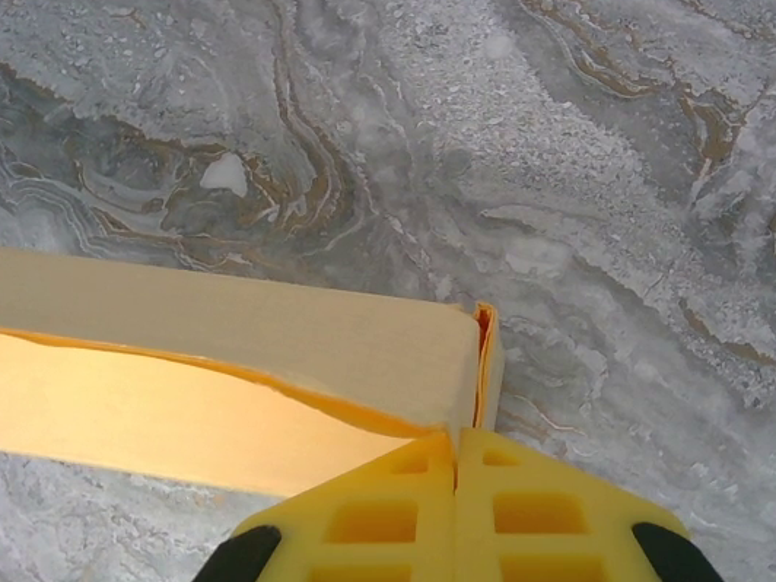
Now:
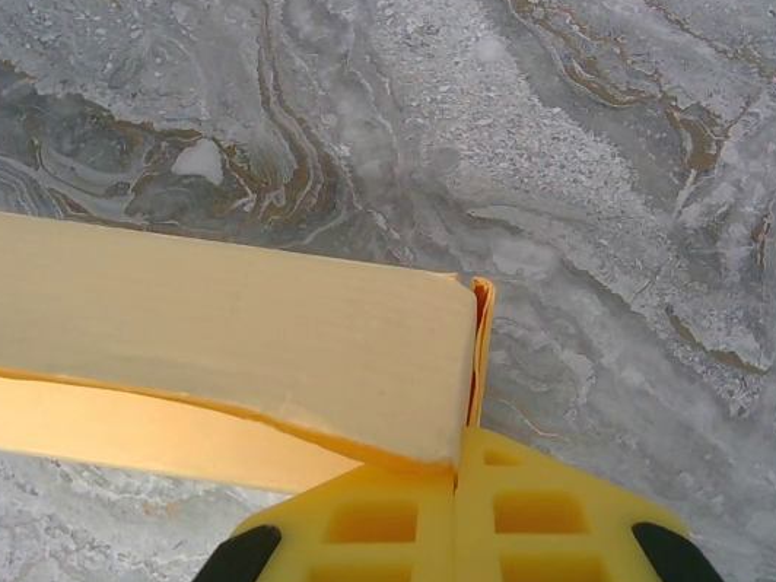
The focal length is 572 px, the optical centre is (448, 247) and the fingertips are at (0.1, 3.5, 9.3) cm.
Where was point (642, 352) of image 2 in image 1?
[655, 346]
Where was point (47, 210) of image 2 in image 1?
[92, 229]
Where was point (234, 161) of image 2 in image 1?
[256, 172]
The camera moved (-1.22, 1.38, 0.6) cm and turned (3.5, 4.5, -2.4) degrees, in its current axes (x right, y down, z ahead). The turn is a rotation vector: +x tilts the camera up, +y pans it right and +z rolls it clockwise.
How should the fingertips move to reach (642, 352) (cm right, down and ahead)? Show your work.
Match in image 1: (655, 346)
Lens distortion: small
Without the rotation = (655, 346) rotated by (-3.5, -4.5, 2.4) degrees = (603, 387)
Parallax in x = 603 - 642 = -39 px
Pixels from centre = 603 - 448 = 155 px
Depth = (focal length * move right - pixels from centre * move ahead) / parallax = (572 * (-1.22) - 155 * 0.6) / (-39) = (-697.84 - 93) / (-39) = -790.84 / (-39) = 20.3 cm
Right of the camera = (x - centre x) * depth / focal length = (642 - 448) * 20.3 / 572 = 6.9 cm
Down from the camera = (y - centre y) * depth / focal length = (352 - 247) * 20.3 / 572 = 3.7 cm
Offset = (right, down, depth) - fingertips = (6.9, 3.7, 20.3) - (0.1, 3.5, 9.3) = (6.8, 0.2, 11.0) cm
If I closed now, would that point be between the fingertips? no
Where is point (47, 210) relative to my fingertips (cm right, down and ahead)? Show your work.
Match in image 1: (92, 229)
Lens distortion: small
Without the rotation = (92, 229) rotated by (-3.5, -4.5, 2.4) degrees = (27, 247)
Parallax in y = 247 - 210 = 37 px
Pixels from centre = 247 - 247 = 0 px
Depth = (focal length * move down - pixels from centre * move ahead) / parallax = (572 * 1.38 - 0 * 0.6) / 37 = (789.36 - 0) / 37 = 789.36 / 37 = 21.3 cm
Right of the camera: about -15.1 cm
Down from the camera: about -1.4 cm
Offset = (right, down, depth) - fingertips = (-15.1, -1.4, 21.3) - (0.1, 3.5, 9.3) = (-15.2, -4.9, 12.0) cm
If I closed now, would that point be between the fingertips? no
